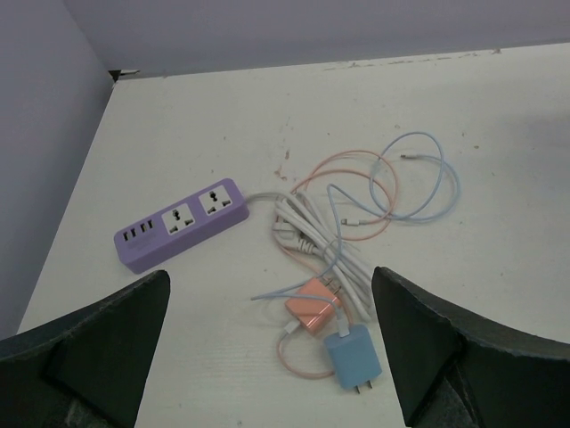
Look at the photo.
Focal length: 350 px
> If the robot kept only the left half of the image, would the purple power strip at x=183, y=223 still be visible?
yes
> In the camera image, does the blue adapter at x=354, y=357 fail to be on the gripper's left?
yes
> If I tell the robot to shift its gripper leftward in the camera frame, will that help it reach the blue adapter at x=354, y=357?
no
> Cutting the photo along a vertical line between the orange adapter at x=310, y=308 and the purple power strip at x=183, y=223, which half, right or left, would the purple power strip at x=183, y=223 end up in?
left
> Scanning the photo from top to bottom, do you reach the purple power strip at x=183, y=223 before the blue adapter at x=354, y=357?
yes
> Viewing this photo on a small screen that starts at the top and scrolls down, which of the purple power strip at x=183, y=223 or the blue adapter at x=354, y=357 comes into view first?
the purple power strip
